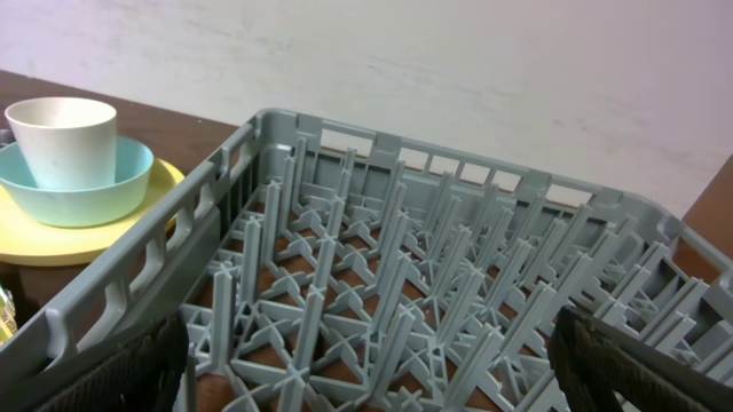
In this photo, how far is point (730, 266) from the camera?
1.142ft

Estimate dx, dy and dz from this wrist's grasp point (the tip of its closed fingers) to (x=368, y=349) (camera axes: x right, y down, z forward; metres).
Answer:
(0.004, 0.073, 0.181)

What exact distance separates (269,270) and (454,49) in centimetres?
41.0

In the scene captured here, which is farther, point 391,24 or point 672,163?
point 672,163

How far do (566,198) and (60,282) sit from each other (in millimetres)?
668

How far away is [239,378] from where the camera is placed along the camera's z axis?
236mm

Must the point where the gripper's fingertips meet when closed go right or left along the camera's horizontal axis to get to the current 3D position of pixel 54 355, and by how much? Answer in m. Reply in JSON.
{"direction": "left", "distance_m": 0.134}

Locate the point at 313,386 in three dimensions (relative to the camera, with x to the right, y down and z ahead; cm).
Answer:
(-3.2, 11.8, 24.0)

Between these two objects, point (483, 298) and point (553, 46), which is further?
point (553, 46)

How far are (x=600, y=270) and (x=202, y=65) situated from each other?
61.6cm

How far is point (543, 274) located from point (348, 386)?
27.2cm

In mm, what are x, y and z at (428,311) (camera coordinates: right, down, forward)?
(58, 96, 331)

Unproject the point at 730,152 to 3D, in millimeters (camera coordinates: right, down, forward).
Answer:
(576, -81, 579)

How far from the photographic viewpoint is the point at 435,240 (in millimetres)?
388

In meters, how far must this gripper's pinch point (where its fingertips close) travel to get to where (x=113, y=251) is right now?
0.161

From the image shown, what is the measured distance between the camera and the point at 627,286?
372 millimetres

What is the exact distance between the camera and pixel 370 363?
0.877 ft

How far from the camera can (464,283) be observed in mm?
271

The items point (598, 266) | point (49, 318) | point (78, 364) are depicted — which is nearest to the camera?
point (78, 364)

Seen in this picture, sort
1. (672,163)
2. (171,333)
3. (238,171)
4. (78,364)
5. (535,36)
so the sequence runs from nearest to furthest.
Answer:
(78,364), (171,333), (238,171), (535,36), (672,163)

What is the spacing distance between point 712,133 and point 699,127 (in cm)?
2.5

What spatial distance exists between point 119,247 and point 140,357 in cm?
14.5

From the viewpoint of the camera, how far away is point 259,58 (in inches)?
22.00

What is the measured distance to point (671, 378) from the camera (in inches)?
2.34

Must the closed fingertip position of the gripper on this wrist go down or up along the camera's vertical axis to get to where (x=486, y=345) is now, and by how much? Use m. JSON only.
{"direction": "down", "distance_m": 0.050}

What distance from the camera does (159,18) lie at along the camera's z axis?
542 mm

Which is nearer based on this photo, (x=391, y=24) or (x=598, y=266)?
(x=598, y=266)
